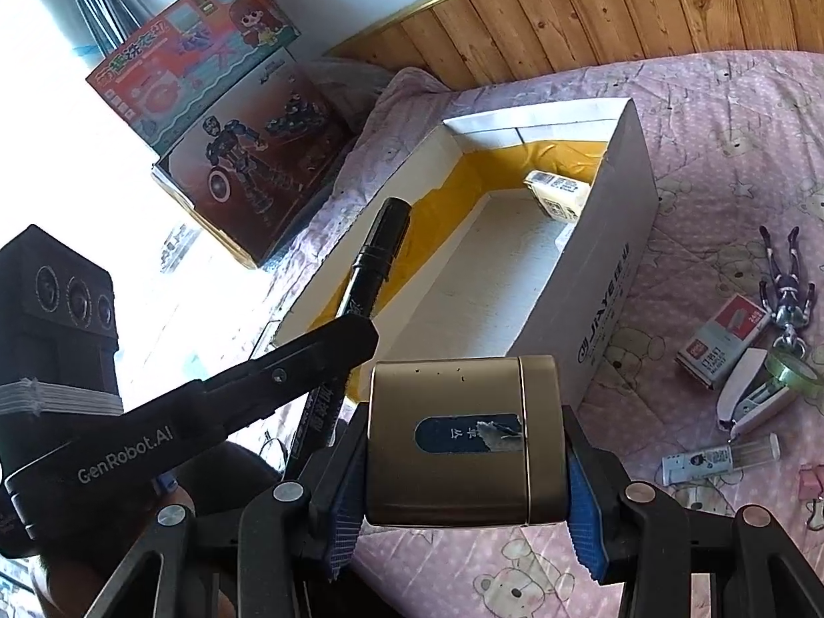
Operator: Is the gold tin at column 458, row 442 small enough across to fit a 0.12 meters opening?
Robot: yep
